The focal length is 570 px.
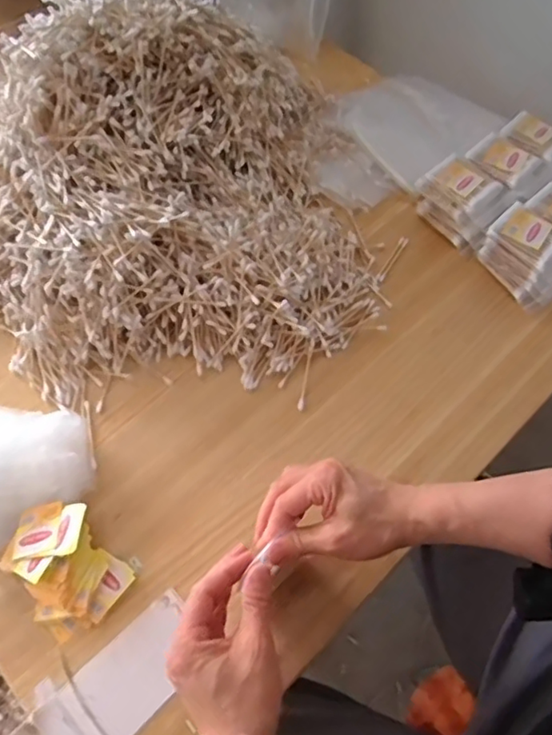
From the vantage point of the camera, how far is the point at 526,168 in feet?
1.80

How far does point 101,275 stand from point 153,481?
195 mm

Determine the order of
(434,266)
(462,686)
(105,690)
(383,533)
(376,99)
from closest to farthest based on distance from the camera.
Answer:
(383,533) → (105,690) → (462,686) → (434,266) → (376,99)

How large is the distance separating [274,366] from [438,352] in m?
0.16

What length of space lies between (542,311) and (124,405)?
16.34 inches

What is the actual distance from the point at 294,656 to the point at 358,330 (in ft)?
0.95

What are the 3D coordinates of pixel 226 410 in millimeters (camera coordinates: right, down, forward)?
(-45, 40, 556)

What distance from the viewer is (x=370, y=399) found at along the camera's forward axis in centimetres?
55.1

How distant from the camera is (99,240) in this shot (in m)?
0.55

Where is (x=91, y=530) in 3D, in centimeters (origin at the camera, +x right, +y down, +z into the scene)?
(-15.0, 13.3, 50.2)

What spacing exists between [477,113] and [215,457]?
47.8 cm

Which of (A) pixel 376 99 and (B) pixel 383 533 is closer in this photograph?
(B) pixel 383 533

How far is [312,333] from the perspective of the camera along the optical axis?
569mm

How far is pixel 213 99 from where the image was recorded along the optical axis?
0.61 metres

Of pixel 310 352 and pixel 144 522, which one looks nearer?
pixel 144 522

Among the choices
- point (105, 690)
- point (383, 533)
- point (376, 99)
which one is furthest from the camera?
point (376, 99)

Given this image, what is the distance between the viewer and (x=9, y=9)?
87.8 cm

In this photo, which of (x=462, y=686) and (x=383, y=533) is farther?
(x=462, y=686)

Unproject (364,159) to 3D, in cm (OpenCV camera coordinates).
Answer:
(10.5, -24.5, 65.5)

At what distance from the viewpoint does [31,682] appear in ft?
1.53

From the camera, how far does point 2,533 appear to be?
0.51 meters

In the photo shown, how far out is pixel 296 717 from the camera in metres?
0.50

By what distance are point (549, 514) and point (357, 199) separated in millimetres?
405
